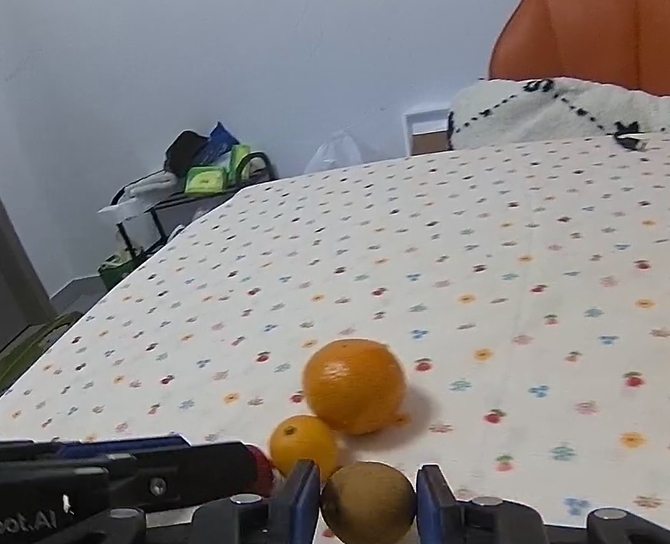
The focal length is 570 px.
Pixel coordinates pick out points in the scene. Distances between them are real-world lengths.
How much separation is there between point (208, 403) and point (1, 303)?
8.839 ft

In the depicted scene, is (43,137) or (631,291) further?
(43,137)

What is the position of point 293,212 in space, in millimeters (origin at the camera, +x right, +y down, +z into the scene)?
(-35, -50, 480)

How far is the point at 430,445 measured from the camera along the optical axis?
0.644 feet

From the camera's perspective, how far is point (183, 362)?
0.996 feet

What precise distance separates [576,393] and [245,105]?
6.135 ft

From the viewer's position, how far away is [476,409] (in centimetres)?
20.6

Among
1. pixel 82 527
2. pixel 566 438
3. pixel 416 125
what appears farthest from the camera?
pixel 416 125

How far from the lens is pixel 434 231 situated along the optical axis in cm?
36.3

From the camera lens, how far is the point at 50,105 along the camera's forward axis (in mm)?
2209

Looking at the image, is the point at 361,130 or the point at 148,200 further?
the point at 148,200

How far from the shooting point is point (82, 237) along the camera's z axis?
253.4cm

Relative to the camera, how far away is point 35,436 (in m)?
0.281

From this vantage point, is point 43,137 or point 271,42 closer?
point 271,42

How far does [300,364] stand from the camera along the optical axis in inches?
10.57

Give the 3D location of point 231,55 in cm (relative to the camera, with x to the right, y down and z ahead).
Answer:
(-35.7, -74.4, 183.4)

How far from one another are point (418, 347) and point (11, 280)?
273.7cm

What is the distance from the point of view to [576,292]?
254 millimetres

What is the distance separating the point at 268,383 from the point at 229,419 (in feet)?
0.089

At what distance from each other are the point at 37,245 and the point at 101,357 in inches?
102.31

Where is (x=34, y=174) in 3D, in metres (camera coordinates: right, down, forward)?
(-1.429, -0.497, 2.437)

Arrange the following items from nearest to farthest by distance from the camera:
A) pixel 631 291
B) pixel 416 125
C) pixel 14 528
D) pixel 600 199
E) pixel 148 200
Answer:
pixel 14 528
pixel 631 291
pixel 600 199
pixel 416 125
pixel 148 200

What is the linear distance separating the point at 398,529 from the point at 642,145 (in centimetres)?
39.6
